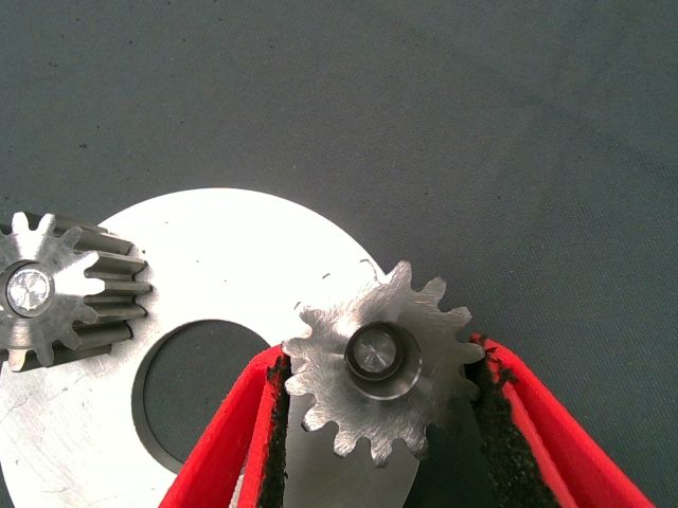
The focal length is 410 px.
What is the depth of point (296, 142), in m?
0.146
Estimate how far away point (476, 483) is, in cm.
13.0
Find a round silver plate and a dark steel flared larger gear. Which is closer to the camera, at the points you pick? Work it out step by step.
Round silver plate: pixel (236, 256), depth ~ 13.3 cm
Dark steel flared larger gear: pixel (379, 362), depth ~ 8.3 cm
Comparison: 8.3 < 13.3
Closer to the camera: dark steel flared larger gear
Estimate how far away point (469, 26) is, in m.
0.153
